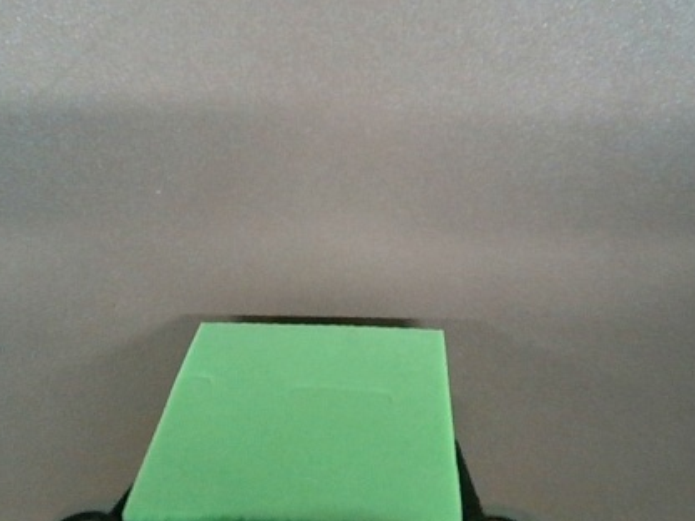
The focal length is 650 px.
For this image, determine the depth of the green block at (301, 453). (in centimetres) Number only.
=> 12.3
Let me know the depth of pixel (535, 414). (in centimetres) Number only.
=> 17.6
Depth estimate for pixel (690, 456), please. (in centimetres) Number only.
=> 17.9
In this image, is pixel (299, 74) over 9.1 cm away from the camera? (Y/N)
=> Y
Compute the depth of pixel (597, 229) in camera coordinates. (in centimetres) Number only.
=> 16.3
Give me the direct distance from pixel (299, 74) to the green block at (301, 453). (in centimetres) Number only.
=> 8.7
